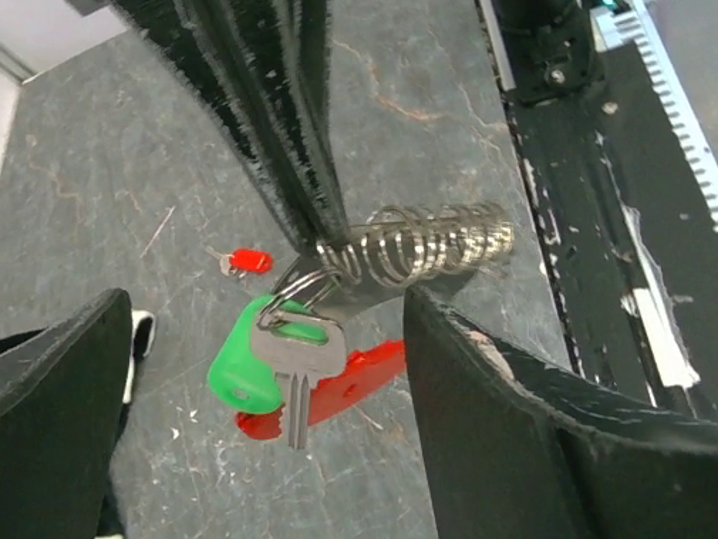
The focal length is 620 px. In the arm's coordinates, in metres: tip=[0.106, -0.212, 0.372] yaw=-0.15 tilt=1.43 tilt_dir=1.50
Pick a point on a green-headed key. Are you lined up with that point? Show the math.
Green-headed key: at (265, 366)
Spot straight below the gripper: (268, 304)
Error right in the image ≈ -0.010 m
Error up in the image ≈ -0.011 m
Image right, in the arm's axes = (cos(yaw), sin(yaw)) = (cos(-0.15), sin(-0.15)) = (0.989, -0.149)
Image up, in the arm's axes = (-sin(yaw), cos(yaw)) = (0.149, 0.989)
Move = error right · image right + error up · image up = -0.010 · (0.989, -0.149) + (-0.011) · (0.149, 0.989) = (-0.012, -0.009) m
Goal = tip + move = (0.106, -0.212) + (-0.012, -0.009) = (0.094, -0.221) m
Length of the move = √((-0.012)² + (-0.009)²) = 0.015 m
Lined up (within 0.02 m)? 0.015 < 0.02, so yes
